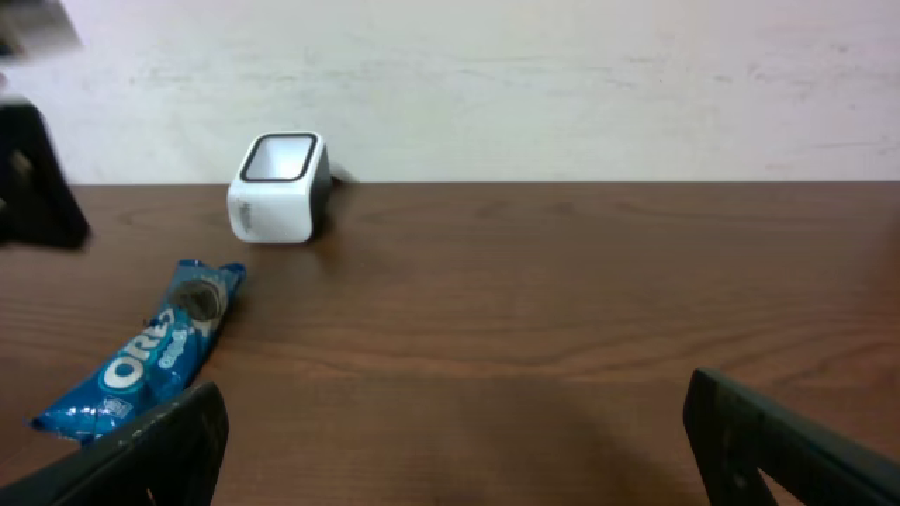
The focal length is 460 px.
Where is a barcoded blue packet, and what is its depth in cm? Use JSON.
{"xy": [151, 370], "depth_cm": 29.9}
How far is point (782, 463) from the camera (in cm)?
7.0
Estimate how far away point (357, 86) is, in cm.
55.2
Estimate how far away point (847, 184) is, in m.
0.570
